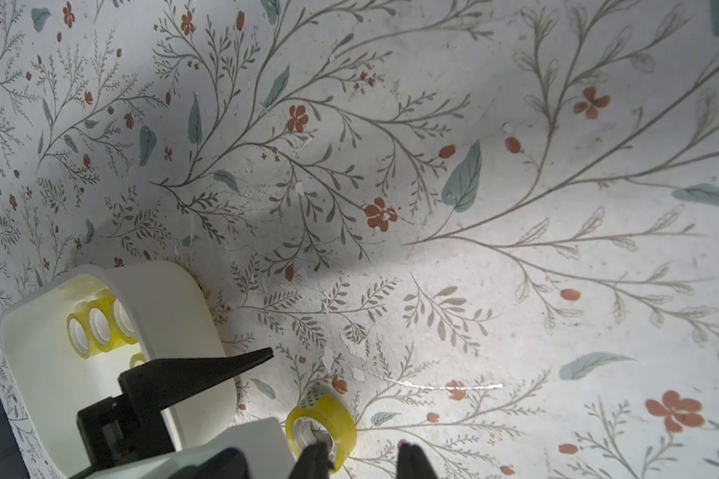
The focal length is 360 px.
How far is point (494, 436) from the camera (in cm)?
20.6
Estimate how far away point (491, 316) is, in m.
0.192
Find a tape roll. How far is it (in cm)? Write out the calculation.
Position in the image: (318, 419)
Edges: (294, 408), (352, 450)
Size in pixels = sqrt((352 - 294)**2 + (450 - 408)**2) = 72 px
Physical size ~ 4.7 cm
Distance from the camera = focal length * physical size / size in pixels = 360 * 4.7 / 72 = 23.5 cm
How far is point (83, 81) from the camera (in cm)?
30.9
